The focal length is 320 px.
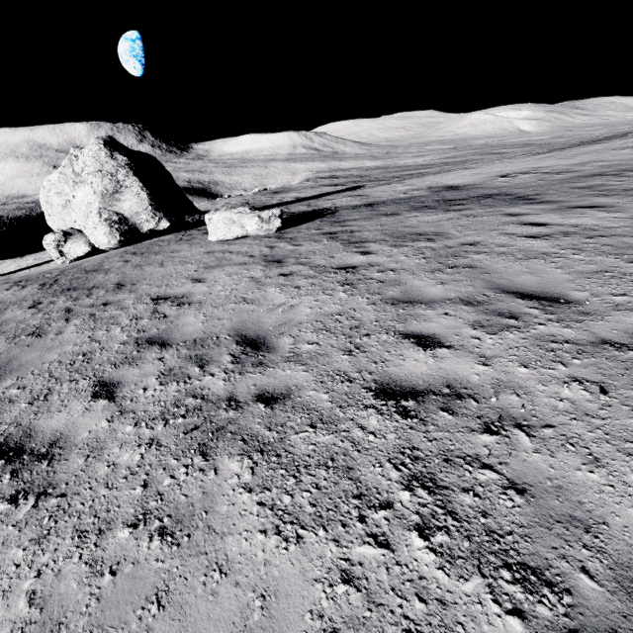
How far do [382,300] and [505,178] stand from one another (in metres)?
13.7

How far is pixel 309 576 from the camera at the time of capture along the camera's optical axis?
192cm

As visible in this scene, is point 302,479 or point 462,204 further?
point 462,204

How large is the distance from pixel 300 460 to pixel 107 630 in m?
1.49

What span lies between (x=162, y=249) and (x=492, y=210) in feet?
39.7

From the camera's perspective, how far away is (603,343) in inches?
133

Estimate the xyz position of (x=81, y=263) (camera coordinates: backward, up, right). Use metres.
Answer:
(-13.80, 2.31, -10.24)

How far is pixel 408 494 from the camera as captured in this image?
7.45 feet

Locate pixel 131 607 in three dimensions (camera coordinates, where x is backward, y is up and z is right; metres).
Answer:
(-1.91, -1.76, -1.12)

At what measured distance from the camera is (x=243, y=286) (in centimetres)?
687

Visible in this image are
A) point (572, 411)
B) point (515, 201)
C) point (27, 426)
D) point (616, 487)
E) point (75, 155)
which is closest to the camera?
point (616, 487)

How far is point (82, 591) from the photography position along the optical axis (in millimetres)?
2025

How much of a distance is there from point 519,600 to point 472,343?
98.7 inches

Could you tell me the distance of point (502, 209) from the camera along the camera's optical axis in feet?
31.1

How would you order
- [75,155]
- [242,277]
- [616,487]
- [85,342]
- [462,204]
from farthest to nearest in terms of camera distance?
1. [75,155]
2. [462,204]
3. [242,277]
4. [85,342]
5. [616,487]

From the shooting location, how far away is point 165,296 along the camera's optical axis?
7.11 m

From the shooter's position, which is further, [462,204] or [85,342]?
[462,204]

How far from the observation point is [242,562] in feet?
6.69

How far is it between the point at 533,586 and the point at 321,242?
8539 mm

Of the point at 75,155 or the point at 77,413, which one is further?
the point at 75,155

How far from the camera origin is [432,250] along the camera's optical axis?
7000 mm

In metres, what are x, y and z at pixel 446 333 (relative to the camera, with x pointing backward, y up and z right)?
(-4.02, -0.22, 1.65)

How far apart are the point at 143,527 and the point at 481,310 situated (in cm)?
444
